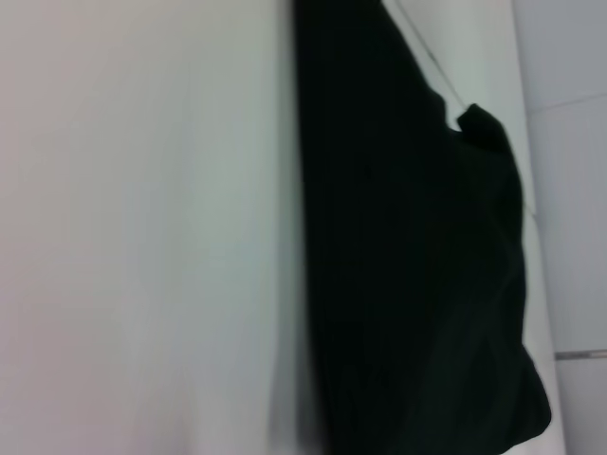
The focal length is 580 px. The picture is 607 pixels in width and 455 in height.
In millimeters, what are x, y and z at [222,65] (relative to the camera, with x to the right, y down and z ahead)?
(-28, -63, 221)

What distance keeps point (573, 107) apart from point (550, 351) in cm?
36.4

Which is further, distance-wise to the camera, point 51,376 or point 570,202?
point 570,202

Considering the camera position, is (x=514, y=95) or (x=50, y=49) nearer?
(x=50, y=49)

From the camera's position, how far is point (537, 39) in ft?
3.031

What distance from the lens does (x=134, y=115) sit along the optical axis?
0.177 m

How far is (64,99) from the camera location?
0.511 feet

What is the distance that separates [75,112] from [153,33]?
0.158ft

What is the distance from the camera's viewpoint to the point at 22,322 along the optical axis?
0.440 ft

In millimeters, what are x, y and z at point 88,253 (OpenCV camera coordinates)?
(-55, 6, 153)

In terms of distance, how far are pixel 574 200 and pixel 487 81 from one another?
0.256 metres

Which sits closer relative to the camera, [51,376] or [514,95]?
[51,376]

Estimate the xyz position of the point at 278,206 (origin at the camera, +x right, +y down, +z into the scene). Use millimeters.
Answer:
(-8, -10, 237)

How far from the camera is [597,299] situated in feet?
2.557

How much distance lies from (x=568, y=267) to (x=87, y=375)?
2.596 ft

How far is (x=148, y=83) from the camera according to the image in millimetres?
184

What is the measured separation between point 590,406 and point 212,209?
726 millimetres

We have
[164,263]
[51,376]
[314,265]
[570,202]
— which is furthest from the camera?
[570,202]

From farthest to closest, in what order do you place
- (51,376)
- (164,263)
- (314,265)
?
(314,265), (164,263), (51,376)

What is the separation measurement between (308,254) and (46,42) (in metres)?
0.134

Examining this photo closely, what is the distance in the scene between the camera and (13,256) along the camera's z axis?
13.5 centimetres

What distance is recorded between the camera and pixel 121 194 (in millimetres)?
167

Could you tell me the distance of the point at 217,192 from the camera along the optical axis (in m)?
0.205
